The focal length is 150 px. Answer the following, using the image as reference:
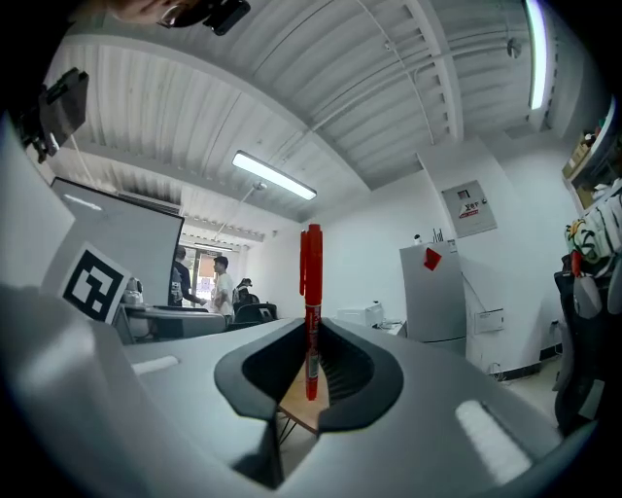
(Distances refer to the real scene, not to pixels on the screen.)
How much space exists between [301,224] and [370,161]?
1894mm

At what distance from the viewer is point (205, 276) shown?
4166mm

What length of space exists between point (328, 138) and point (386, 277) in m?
1.84

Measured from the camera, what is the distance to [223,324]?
5.77 inches

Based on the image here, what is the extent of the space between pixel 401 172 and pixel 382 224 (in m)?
0.89

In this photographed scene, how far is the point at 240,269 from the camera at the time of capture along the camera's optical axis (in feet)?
15.44

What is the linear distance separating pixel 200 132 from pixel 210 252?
4146 millimetres

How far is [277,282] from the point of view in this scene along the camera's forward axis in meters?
3.43

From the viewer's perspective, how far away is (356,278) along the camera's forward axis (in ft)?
6.76

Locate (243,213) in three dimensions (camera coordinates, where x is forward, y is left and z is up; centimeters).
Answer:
(307.6, 156.7, 75.6)

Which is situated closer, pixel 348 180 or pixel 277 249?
pixel 348 180

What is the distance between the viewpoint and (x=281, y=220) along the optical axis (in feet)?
11.41

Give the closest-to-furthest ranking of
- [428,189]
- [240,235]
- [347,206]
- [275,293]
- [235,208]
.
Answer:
[428,189] → [347,206] → [235,208] → [275,293] → [240,235]

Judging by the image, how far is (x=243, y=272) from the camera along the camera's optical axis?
4700 mm

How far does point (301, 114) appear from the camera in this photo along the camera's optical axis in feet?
3.91

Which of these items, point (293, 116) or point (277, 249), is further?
point (277, 249)

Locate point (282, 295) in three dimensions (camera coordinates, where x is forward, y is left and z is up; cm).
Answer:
(321.5, 70.2, -110.0)
